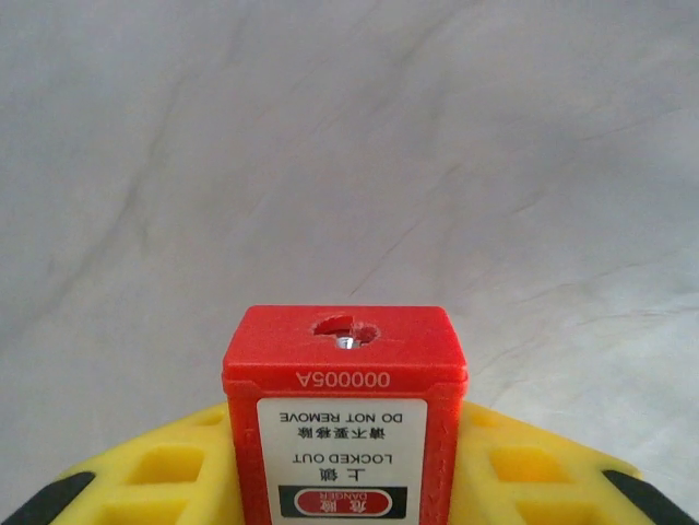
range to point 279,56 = 28.5 centimetres.
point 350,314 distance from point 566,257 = 21.9 centimetres.
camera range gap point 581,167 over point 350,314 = 18.5 centimetres.
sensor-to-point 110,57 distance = 28.8 centimetres.
